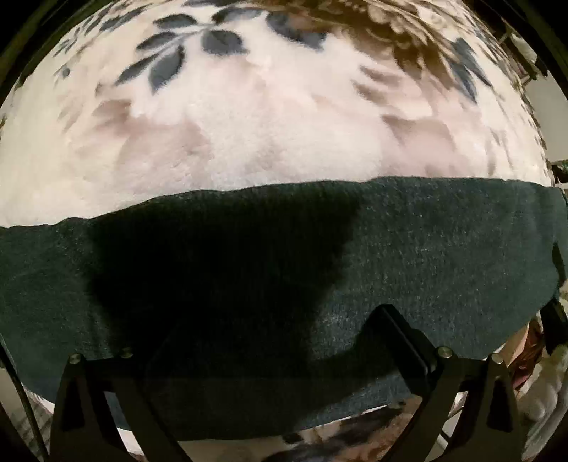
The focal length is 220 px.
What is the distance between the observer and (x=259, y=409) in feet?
0.312

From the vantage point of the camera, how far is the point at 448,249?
0.099 m

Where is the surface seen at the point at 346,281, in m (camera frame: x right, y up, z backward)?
(0.027, -0.018, -0.095)

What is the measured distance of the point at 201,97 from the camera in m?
0.087

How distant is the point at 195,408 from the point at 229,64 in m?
0.191

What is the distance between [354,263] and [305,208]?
0.108ft

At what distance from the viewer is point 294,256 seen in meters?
0.092

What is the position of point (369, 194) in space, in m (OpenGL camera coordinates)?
(0.038, 0.022, -0.094)

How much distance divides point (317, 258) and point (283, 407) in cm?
8.7

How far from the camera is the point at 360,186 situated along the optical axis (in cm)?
9.4

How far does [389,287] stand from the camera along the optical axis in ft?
0.319

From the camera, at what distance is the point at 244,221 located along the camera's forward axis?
8.9cm

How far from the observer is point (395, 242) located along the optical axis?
0.315 ft

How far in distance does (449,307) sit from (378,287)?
59 millimetres

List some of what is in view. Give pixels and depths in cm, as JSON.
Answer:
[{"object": "floral fleece blanket", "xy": [249, 142], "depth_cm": 9.2}, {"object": "dark green pants", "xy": [426, 256], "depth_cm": 9.8}]
